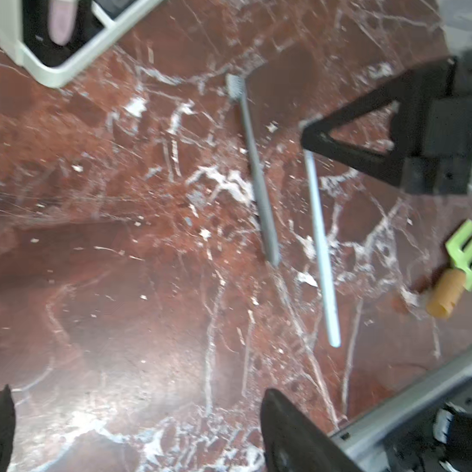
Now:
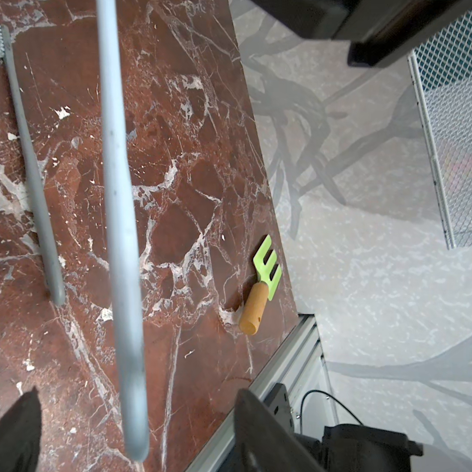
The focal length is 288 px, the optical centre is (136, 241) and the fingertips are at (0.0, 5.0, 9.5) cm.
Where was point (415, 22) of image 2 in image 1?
out of view
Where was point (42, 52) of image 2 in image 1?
[259, 85]
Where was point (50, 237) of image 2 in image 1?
[270, 218]
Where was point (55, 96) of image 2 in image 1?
[267, 115]
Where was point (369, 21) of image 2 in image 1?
out of view
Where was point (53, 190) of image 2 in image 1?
[267, 185]
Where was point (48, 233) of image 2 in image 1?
[268, 215]
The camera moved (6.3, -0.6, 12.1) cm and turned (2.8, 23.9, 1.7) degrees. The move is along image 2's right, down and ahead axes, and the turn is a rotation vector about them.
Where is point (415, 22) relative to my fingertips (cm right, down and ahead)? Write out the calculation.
In image 1: out of view, so can't triangulate
Depth: about 8.0 cm
Right of the camera: about 7.8 cm
Down from the camera: about -5.7 cm
From the fingertips = (right, down, depth) - fingertips = (7.8, -5.7, 8.0) - (0.0, 5.0, 9.5) = (7.8, -10.7, -1.5) cm
Would closing now pinch that exact spot? no
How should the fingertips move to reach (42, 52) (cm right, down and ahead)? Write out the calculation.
In image 1: (259, 85)
Lens distortion: small
Without the rotation = (259, 85) rotated by (-2.8, -23.9, -1.7) degrees = (127, 112)
Parallax in x = 127 - 42 = 85 px
Pixels from centre = 127 - 136 = -9 px
Depth = (focal length * move right - pixels from centre * move ahead) / parallax = (288 * 6.3 - (-9) * 12.1) / 85 = (1814.4 - (-108.9)) / 85 = 1923.3 / 85 = 22.6 cm
Right of the camera: about -7.3 cm
Down from the camera: about -13.9 cm
From the fingertips = (right, down, depth) - fingertips = (-7.3, -13.9, 22.6) - (0.0, 5.0, 9.5) = (-7.3, -18.9, 13.1) cm
Would closing now pinch that exact spot? no
